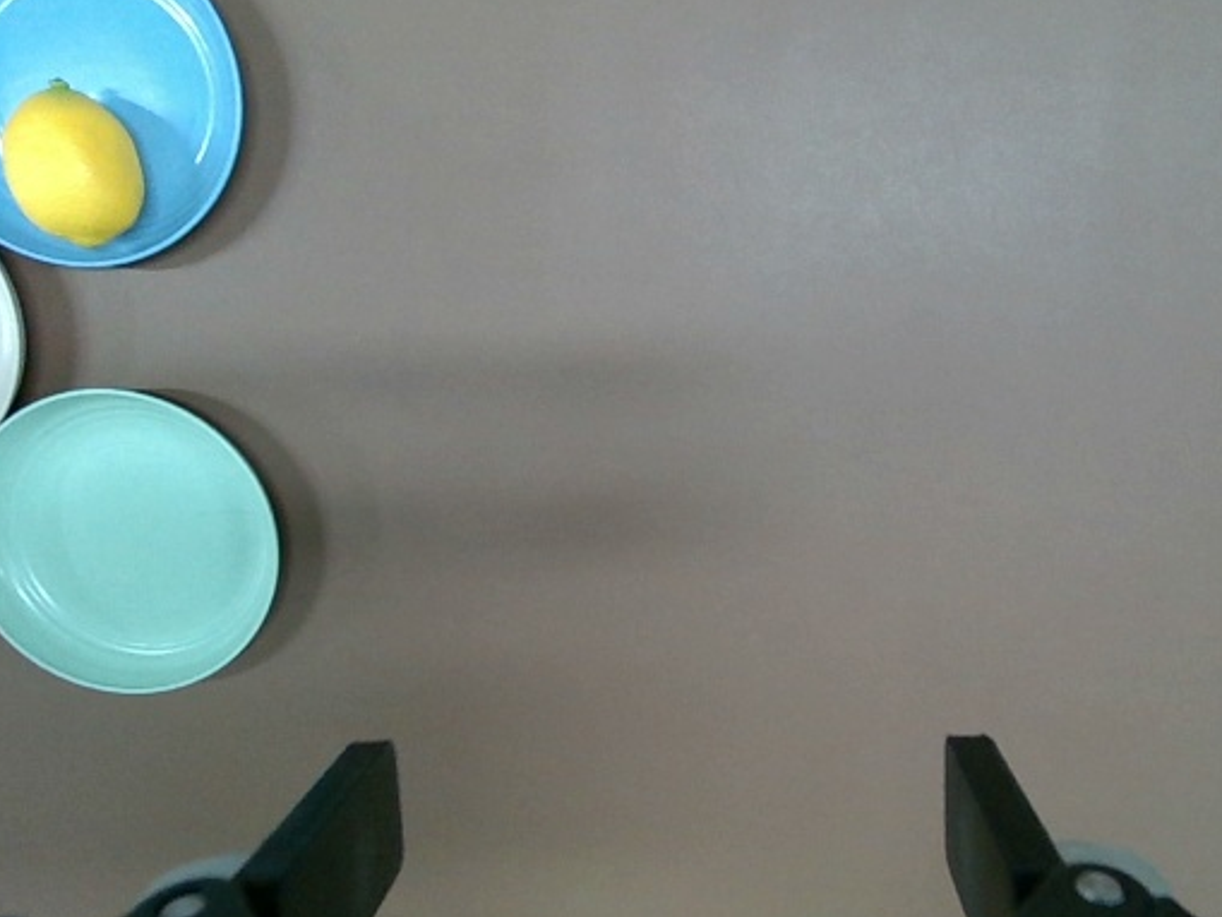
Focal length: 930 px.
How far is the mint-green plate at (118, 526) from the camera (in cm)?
61.4
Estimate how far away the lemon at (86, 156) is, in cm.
48.0
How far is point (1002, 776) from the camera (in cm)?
13.3
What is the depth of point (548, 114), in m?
0.555
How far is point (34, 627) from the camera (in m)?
0.596
